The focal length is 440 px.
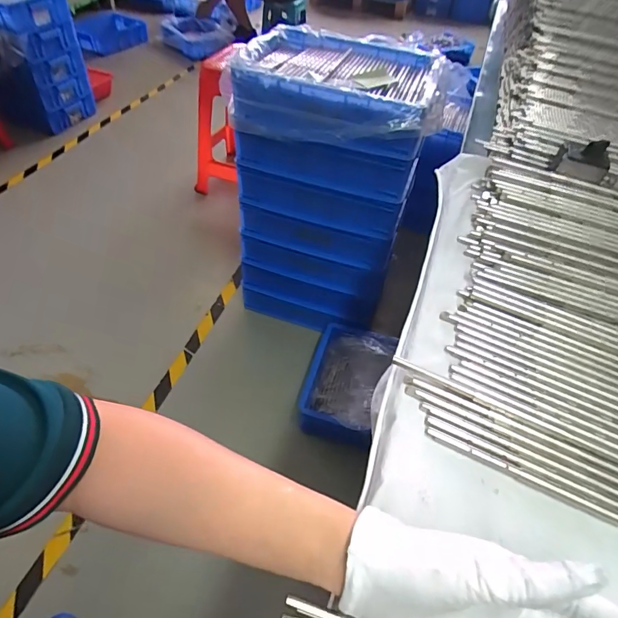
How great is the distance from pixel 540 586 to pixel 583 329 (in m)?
0.30

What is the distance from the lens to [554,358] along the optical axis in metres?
0.41

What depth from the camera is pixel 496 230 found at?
0.50 metres

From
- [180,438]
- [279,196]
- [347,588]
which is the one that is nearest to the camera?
[347,588]

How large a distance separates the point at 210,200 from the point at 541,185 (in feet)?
5.21

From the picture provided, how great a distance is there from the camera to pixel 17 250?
175.9cm

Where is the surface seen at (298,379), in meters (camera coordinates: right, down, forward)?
(-0.027, 0.191, 1.177)

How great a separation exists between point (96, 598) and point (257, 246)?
862mm

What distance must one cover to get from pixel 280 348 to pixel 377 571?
1053mm

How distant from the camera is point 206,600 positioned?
896 mm

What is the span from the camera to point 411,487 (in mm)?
320

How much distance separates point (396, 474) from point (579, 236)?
0.35 metres

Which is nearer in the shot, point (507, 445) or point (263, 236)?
point (507, 445)

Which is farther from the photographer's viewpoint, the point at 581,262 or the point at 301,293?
the point at 301,293

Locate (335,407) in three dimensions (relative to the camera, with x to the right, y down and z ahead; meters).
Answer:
(0.064, 0.239, 1.056)

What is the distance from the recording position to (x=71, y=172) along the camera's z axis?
6.356 ft

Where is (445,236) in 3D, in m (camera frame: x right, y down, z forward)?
(0.162, -0.086, 0.519)

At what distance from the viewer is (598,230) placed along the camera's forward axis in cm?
49.0

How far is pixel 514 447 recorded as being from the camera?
0.34 m

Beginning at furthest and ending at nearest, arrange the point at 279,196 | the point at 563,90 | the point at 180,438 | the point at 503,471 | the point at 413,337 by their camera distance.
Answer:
the point at 279,196
the point at 563,90
the point at 413,337
the point at 503,471
the point at 180,438

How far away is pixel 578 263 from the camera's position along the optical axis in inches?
18.40

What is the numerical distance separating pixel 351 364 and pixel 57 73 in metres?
1.81

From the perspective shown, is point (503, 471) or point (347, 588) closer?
point (347, 588)
